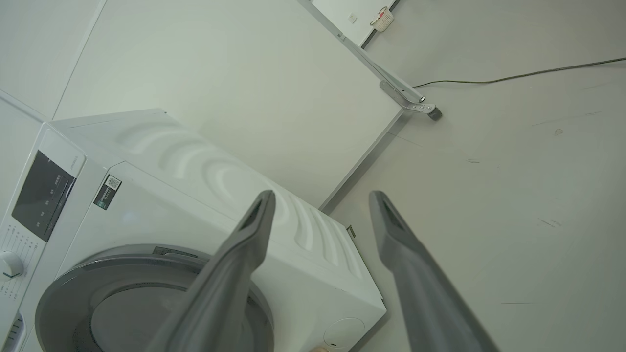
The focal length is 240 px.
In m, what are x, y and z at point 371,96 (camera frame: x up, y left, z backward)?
(0.411, -0.248, -1.002)

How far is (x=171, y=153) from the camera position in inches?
23.01

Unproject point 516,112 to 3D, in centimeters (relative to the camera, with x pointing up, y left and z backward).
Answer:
(22.8, -56.7, -64.6)

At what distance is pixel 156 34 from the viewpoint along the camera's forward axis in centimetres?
83.6

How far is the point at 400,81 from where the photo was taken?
100.4cm

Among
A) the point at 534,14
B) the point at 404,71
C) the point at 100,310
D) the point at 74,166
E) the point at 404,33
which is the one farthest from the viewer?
the point at 404,33

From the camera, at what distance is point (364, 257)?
33.17 inches

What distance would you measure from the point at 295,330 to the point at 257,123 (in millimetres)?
768

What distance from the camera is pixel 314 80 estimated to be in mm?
955

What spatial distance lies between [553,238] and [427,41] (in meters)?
1.463

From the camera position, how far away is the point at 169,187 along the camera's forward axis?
0.475m

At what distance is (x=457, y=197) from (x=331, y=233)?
1.348 ft

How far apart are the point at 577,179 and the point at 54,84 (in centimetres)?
154.5

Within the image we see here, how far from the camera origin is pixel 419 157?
89.6 centimetres

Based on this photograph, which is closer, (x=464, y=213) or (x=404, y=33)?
(x=464, y=213)

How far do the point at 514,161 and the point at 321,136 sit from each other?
0.675 metres

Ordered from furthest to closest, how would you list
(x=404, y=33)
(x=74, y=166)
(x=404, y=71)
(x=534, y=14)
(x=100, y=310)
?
(x=404, y=33) → (x=404, y=71) → (x=534, y=14) → (x=100, y=310) → (x=74, y=166)

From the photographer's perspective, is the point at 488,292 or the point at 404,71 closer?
the point at 488,292

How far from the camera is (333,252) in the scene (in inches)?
28.85

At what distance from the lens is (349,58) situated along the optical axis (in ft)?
3.091

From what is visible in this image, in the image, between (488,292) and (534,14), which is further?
(534,14)

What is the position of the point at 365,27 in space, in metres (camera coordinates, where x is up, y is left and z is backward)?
(2.138, -0.683, -3.028)

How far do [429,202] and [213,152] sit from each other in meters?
0.698
